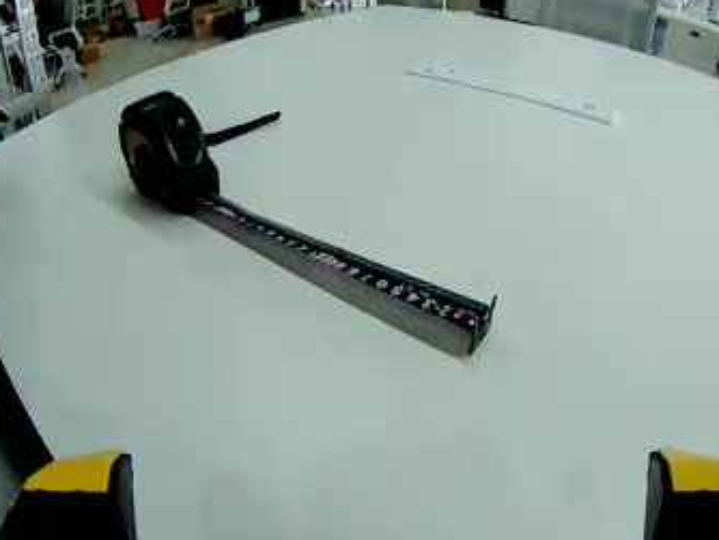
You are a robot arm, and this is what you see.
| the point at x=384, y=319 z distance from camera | 0.25 meters |
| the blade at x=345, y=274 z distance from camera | 0.26 meters |
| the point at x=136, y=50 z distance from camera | 3.91 meters |
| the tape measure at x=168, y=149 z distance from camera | 0.30 meters |
